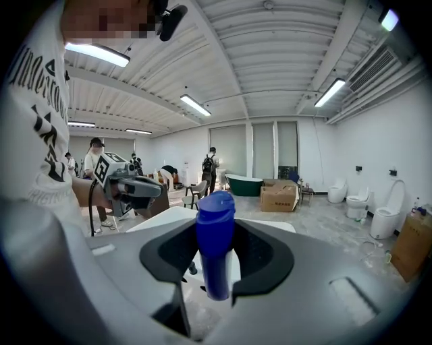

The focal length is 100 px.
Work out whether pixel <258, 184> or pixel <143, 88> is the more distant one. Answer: pixel <258, 184>
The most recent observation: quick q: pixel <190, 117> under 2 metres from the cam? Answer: No.
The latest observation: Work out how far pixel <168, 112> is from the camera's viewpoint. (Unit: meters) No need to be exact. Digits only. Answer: 3.1
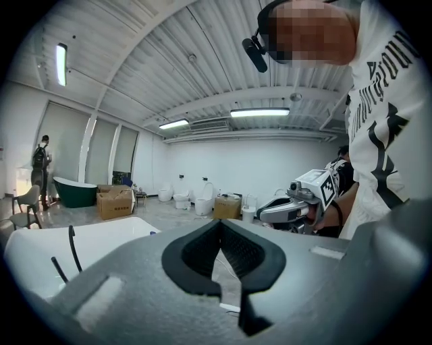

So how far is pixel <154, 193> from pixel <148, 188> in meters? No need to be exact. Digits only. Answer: 0.4
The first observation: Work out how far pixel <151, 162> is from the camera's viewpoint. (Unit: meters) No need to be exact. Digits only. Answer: 5.7
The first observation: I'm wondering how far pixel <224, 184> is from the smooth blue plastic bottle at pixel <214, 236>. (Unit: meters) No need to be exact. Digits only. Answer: 4.0
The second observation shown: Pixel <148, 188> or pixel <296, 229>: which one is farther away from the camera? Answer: pixel <148, 188>
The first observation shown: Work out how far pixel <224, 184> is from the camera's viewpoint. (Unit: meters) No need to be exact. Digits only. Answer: 4.0
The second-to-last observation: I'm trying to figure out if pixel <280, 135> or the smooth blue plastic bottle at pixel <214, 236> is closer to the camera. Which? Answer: smooth blue plastic bottle at pixel <214, 236>
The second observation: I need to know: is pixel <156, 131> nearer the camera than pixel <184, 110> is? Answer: No.
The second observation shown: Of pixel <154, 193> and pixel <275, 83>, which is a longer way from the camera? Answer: pixel <154, 193>
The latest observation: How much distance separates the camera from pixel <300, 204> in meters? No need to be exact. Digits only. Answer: 0.2
